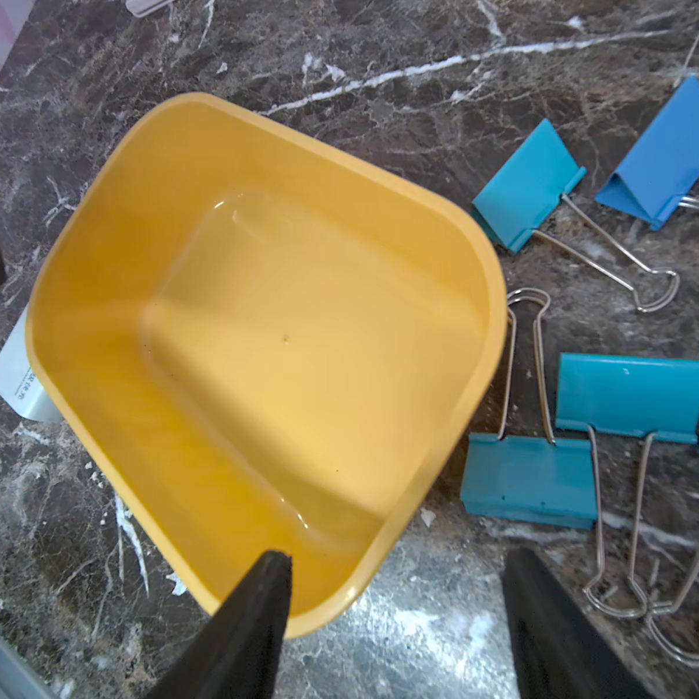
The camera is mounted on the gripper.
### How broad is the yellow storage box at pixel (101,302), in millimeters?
164 millimeters.

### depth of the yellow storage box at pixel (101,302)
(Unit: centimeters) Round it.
24 centimeters.

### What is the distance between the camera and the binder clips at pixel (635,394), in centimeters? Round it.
16 centimeters.

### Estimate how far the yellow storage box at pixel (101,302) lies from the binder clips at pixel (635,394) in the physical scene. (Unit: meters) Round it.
0.29 meters.

